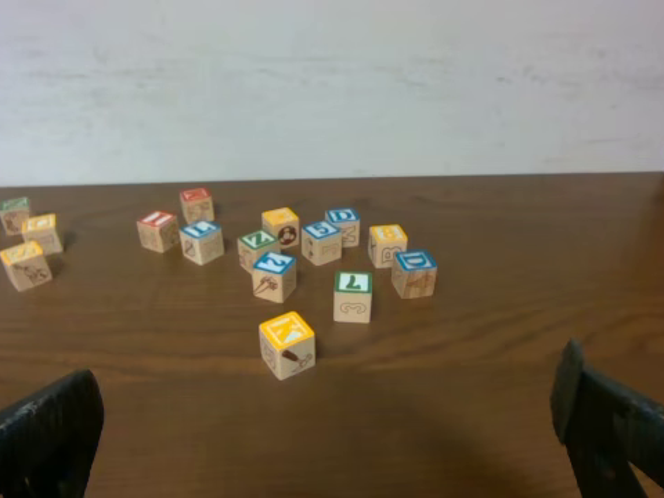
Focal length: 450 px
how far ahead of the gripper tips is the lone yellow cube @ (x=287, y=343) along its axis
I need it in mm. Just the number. 177
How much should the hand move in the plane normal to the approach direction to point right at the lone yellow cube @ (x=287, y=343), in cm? left: 2.6 / down: 11.4
